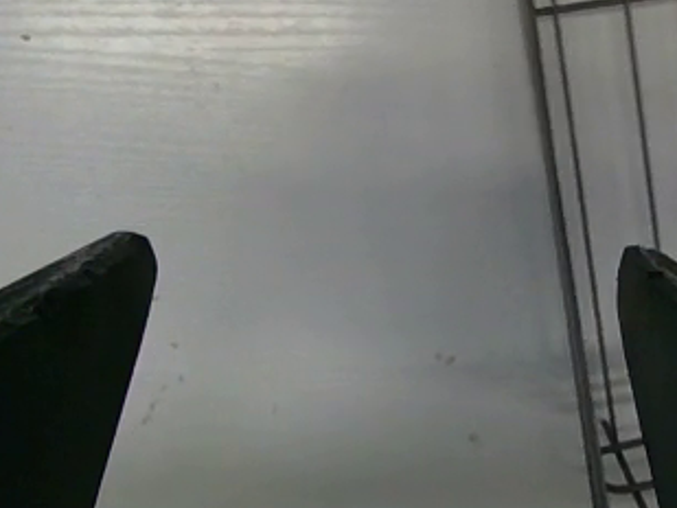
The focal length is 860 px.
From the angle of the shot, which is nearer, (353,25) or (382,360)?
(353,25)

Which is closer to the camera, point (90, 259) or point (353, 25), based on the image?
point (90, 259)

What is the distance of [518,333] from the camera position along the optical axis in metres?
0.38

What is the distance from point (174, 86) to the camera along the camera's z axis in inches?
14.15

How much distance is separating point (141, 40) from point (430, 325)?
172mm

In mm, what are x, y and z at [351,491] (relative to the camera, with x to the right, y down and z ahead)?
(7, 105, 398)

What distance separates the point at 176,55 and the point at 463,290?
0.16 m

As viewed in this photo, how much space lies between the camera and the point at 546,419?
39.1 centimetres

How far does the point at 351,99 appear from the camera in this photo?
14.19 inches

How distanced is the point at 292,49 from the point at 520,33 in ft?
0.32

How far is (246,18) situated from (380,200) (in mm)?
95

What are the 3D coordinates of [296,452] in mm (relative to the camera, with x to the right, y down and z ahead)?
(-18, 87, 393)

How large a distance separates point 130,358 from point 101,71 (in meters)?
0.24

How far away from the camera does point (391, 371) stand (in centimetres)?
38.6

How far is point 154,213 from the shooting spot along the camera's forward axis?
37.1 cm

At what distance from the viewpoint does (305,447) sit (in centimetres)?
39.3

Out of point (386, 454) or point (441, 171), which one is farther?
point (386, 454)

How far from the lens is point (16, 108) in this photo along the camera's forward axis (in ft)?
1.19

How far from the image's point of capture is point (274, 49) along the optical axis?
0.36 m

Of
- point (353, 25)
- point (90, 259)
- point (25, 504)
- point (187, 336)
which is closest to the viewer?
point (25, 504)

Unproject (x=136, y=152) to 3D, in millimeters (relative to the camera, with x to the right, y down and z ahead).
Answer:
(-84, -43, 365)

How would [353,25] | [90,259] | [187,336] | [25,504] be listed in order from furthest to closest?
[187,336] > [353,25] > [90,259] > [25,504]

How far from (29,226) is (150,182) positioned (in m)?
0.05
